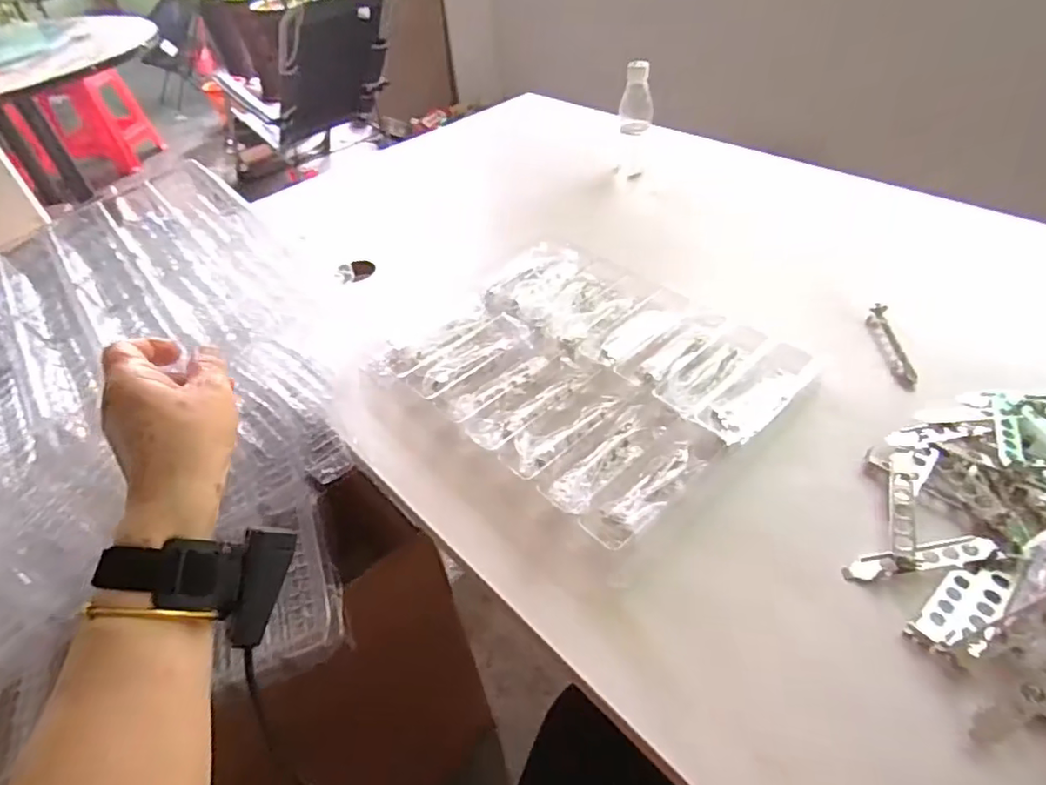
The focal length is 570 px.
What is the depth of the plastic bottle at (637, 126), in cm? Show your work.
Edge pixels: (641, 59), (628, 179)
Real span ≈ 20.2 cm
Span in the image = √((641 - 628)² + (179 - 59)²) = 121 px
Depth = focal length · real span / span in the image = 570 · 20.2 / 121 = 95.2 cm
